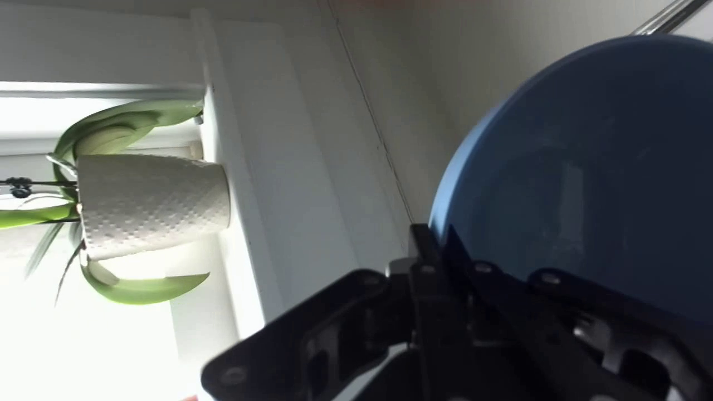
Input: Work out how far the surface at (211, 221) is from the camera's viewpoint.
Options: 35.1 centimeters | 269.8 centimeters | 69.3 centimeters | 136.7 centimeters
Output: 35.1 centimeters
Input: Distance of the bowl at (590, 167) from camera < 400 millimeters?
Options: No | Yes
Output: Yes
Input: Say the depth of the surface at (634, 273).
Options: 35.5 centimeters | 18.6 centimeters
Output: 18.6 centimeters
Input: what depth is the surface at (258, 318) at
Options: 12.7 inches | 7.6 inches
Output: 12.7 inches
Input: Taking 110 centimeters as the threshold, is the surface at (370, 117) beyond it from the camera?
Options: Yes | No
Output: No
